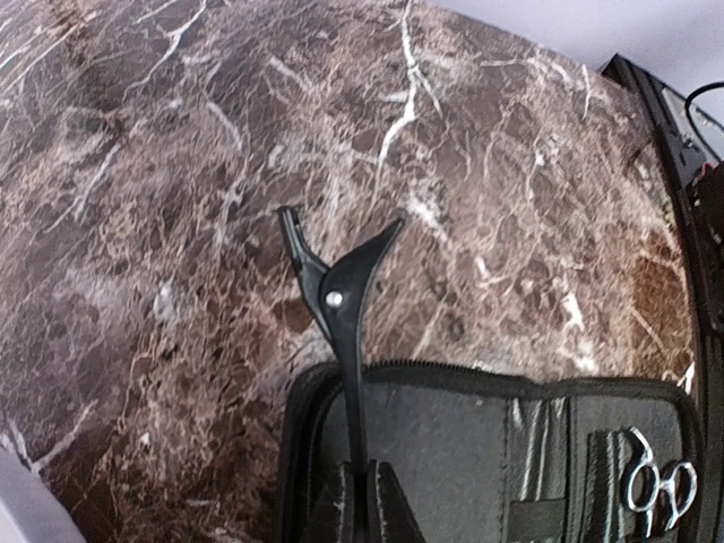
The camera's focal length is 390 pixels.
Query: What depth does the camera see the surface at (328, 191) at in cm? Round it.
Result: ~18 cm
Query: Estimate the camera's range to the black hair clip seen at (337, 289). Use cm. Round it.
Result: ~8 cm
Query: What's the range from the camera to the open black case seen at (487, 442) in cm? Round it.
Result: ~14 cm
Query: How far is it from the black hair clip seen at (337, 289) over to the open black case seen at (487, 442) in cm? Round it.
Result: ~10 cm
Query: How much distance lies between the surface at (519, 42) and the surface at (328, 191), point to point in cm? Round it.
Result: ~24 cm
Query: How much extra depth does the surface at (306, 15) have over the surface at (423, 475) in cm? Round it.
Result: ~11 cm
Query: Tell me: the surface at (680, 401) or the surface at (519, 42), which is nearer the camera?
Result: the surface at (680, 401)
